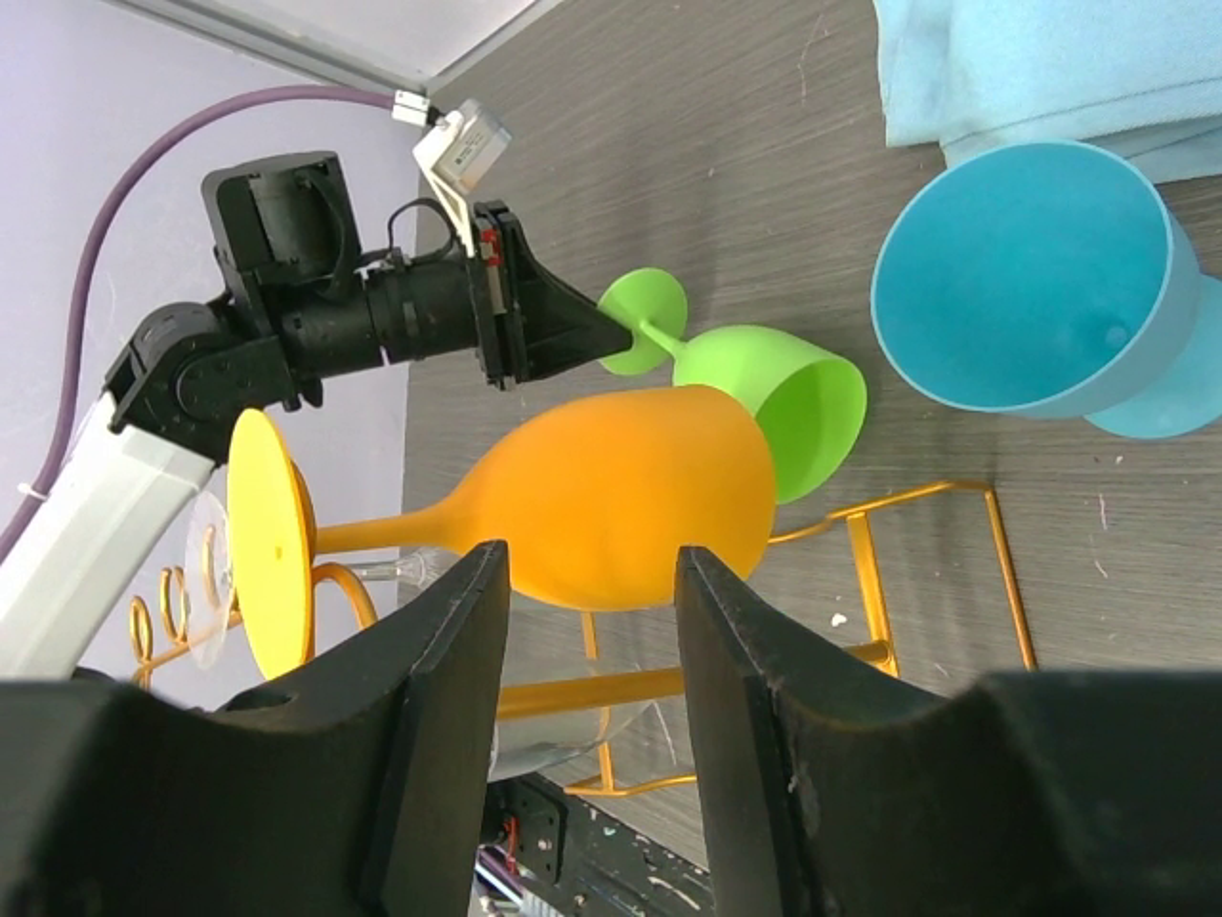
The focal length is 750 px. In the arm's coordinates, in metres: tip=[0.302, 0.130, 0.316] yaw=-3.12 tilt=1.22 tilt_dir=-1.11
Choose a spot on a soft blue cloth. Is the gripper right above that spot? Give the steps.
Soft blue cloth: at (978, 75)
Going straight down, the gripper lands at: (1093, 564)
Gap right in the image ≈ -0.008 m
Gap up in the image ≈ 0.224 m
Image right, in the arm's axes = (cos(yaw), sin(yaw)) = (cos(-3.12), sin(-3.12)) = (-1.000, -0.022)
Image up, in the arm's axes = (-sin(yaw), cos(yaw)) = (0.022, -1.000)
Move = gap right × image right + gap up × image up = -0.008 × (-1.000, -0.022) + 0.224 × (0.022, -1.000) = (0.013, -0.224) m
Target = tip + move = (0.302, 0.130) + (0.013, -0.224) = (0.315, -0.094) m
Distance to move = √(0.013² + (-0.224)²) = 0.224 m
Lined up (within 0.02 m)? 0.224 ≥ 0.02, so no
